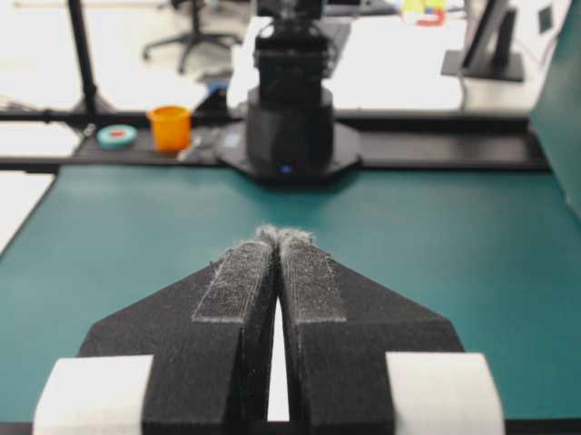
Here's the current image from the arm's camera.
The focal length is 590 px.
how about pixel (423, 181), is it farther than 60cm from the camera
yes

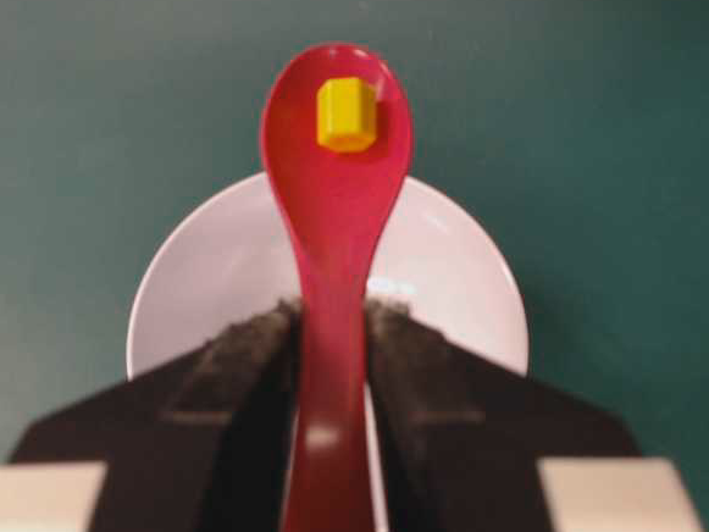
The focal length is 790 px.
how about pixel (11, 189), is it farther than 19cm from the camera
yes

